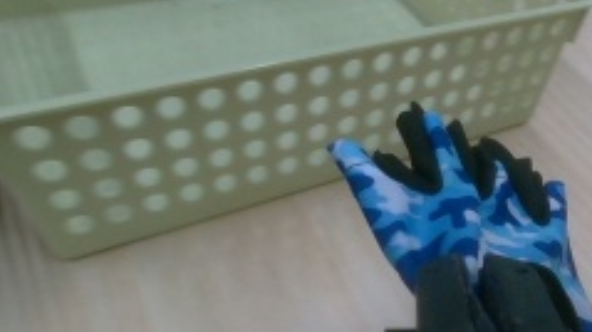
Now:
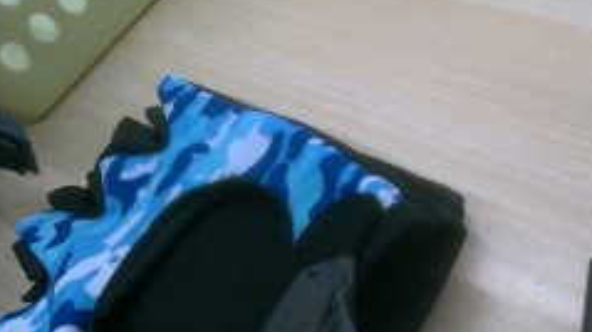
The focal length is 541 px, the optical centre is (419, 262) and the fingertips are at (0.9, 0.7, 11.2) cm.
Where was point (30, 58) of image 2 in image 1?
[92, 228]
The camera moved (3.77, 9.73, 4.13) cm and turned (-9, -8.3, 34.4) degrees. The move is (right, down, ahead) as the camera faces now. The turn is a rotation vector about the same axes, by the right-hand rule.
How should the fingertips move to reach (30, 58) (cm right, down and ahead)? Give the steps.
Same point in image 1: (92, 228)
Lens distortion: small
Without the rotation = (92, 228) rotated by (9, 8.3, -34.4) degrees = (199, 308)
Shift in y = 308 − 58 = 250 px
Pixels from centre = 308 − 262 = 46 px
Depth = (focal length × move down − pixels from centre × move ahead) ÷ shift = (541 × 9.73 − 46 × 4.13) ÷ 250 = (5263.93 − 189.98) ÷ 250 = 5073.95 ÷ 250 = 20.3 cm
Right of the camera ≈ -14.8 cm
Down from the camera ≈ -7.8 cm
From the fingertips = (right, down, depth) − fingertips = (-14.8, -7.8, 20.3) − (0.9, 0.7, 11.2) = (-15.7, -8.5, 9.1) cm
Between the fingers? no
